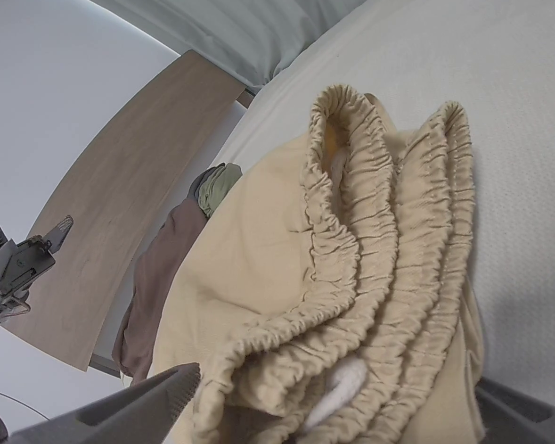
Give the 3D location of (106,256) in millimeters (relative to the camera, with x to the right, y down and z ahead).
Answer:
(-615, 111, 786)

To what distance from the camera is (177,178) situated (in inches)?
39.43

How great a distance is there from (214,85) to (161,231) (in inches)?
38.97

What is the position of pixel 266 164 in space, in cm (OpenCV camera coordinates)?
(-0.9, -4.4, 18.6)

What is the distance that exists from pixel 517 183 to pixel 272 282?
12.9 centimetres

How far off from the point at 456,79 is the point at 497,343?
0.154 meters

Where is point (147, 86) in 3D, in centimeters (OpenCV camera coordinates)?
(-62.2, -63.9, 102.6)

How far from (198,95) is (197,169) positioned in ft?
1.334

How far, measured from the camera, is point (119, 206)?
0.855 m

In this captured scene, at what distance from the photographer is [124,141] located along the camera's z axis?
3.021 feet

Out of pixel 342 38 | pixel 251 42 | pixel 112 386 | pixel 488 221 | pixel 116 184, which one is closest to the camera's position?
pixel 488 221

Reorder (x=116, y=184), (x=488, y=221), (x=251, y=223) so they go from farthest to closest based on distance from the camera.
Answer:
(x=116, y=184)
(x=251, y=223)
(x=488, y=221)

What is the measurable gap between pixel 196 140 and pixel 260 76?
0.512 metres

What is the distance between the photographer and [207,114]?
1.144 m

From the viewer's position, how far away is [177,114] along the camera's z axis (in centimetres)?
106.7

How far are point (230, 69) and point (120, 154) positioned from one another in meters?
0.730

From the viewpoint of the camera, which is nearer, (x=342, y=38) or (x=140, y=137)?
(x=342, y=38)

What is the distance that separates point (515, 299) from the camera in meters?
0.051

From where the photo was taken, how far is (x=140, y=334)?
0.380 meters

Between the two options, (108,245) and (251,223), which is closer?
(251,223)

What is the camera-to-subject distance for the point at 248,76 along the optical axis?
49.40 inches

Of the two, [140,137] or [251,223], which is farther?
[140,137]

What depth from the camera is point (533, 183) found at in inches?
2.36
